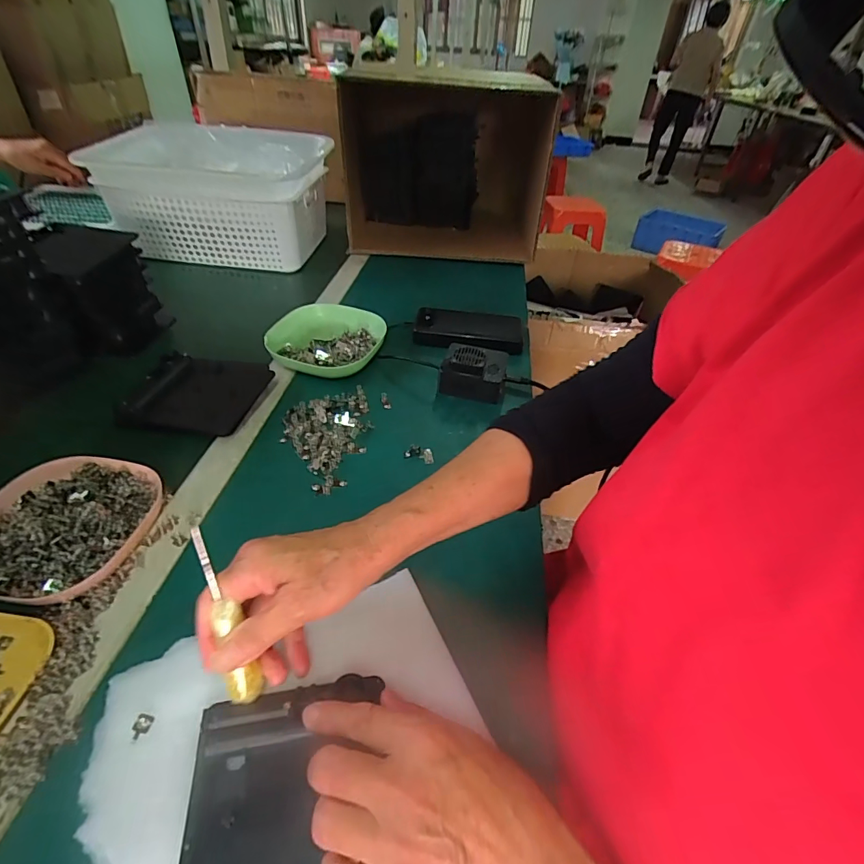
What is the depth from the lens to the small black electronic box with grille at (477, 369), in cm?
56.6
